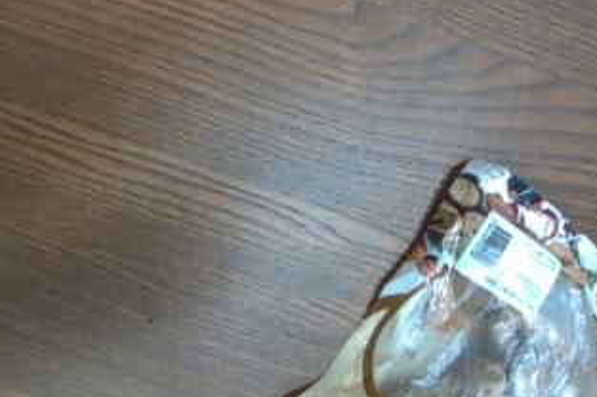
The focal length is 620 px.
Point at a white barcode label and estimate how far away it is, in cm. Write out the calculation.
Position in the image: (508, 264)
Opposite edges: (471, 239), (547, 289)
Span in the image = sqrt((547 - 471)^2 + (289 - 239)^2) = 91 px
Real span: about 4.9 cm
Distance = focal length * real span / span in the image = 620 * 4.9 / 91 = 33.4 cm
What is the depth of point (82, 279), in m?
0.368
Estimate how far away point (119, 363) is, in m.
0.371
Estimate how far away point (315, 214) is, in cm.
37.1
